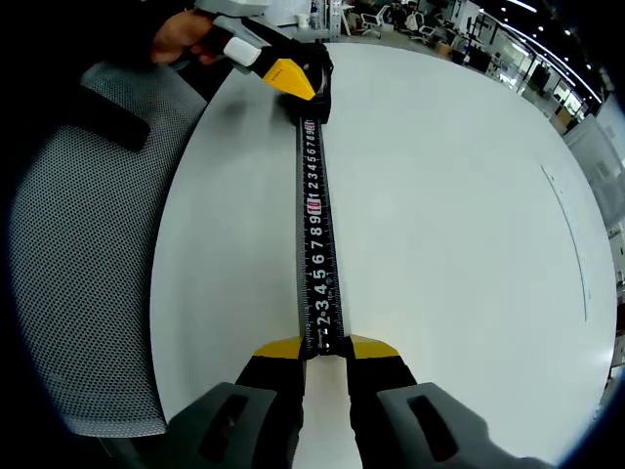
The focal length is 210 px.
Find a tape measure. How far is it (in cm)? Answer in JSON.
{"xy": [319, 292], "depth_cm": 12.1}
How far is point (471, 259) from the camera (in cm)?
14.2
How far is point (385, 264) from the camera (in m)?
0.14
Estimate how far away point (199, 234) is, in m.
0.16
